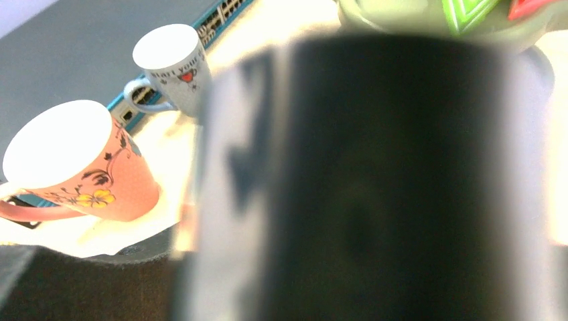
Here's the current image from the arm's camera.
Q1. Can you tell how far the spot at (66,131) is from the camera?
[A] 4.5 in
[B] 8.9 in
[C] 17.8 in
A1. B

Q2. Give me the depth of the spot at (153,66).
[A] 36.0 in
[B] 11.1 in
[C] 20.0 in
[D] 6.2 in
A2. B

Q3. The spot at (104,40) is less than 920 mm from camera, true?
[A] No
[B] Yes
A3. B

